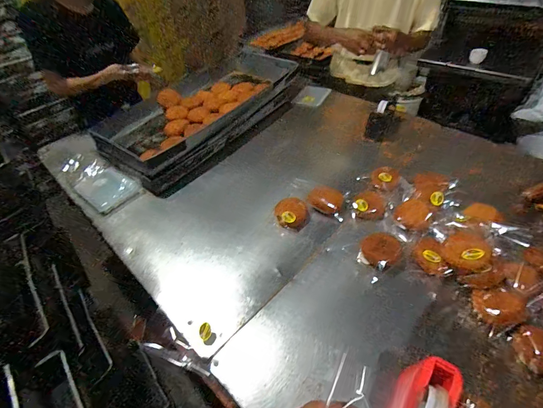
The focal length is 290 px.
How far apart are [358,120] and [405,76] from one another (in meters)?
1.17

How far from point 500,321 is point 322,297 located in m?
0.37

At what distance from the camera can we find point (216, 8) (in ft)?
7.25

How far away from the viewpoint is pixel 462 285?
0.68 m

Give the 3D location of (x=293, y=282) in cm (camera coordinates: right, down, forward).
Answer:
(5.6, 19.6, 73.7)

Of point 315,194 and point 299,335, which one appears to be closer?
point 299,335

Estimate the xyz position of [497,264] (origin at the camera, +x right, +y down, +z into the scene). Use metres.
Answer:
(0.517, 0.140, 0.675)

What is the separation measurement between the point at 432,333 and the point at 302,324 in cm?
28.4

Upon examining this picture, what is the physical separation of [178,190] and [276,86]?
2.133 ft

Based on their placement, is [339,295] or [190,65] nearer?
[339,295]

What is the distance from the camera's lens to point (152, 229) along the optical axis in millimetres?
883

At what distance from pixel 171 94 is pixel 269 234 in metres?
0.78

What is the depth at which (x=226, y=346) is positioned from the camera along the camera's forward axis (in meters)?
0.64

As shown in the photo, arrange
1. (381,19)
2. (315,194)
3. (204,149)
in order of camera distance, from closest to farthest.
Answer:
(315,194) → (204,149) → (381,19)

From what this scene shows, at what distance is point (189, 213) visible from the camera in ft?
3.02

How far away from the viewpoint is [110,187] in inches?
38.61

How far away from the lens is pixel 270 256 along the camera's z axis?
2.601 ft

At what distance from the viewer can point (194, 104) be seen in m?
1.19

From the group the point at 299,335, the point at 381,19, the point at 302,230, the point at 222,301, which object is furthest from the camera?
the point at 381,19

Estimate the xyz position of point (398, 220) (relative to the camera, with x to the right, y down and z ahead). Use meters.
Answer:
(0.345, 0.044, 0.799)

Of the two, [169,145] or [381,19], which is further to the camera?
[381,19]

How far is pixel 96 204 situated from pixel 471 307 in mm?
1075

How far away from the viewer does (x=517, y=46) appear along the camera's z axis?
1.96 m
